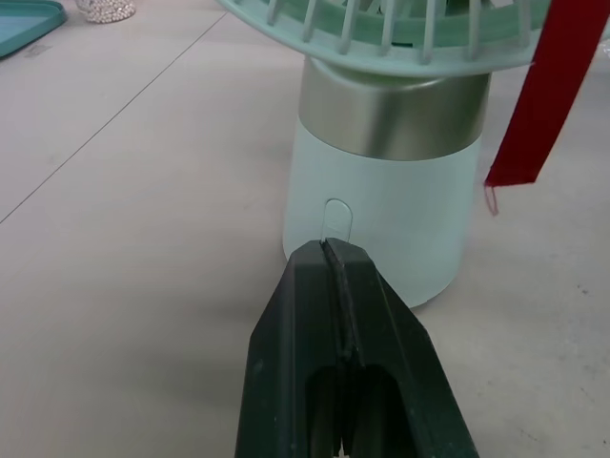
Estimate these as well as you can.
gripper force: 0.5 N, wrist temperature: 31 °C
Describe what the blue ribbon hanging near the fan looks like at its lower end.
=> The ribbon is red, not blue; its end has a loose thread.
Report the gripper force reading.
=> The gripper force is 0.5 N.
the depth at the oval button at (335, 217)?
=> 11.9 cm
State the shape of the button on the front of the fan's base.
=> An elongated oval
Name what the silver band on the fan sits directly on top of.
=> The pale base
